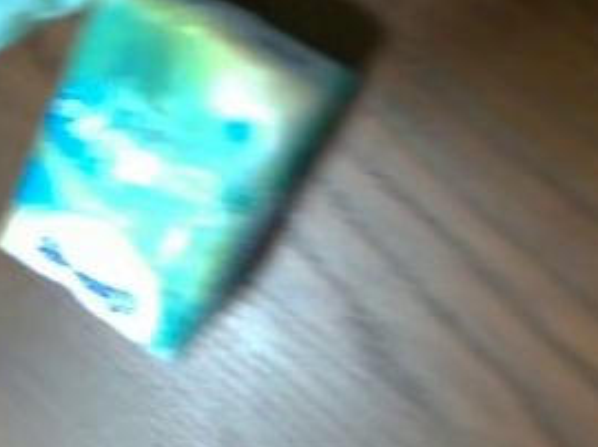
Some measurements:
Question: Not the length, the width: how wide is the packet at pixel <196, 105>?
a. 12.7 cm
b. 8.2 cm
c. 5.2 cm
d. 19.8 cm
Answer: c

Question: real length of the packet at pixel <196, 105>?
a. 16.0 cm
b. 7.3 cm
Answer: b

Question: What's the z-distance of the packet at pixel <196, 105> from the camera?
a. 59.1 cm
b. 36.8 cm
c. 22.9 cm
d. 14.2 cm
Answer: d

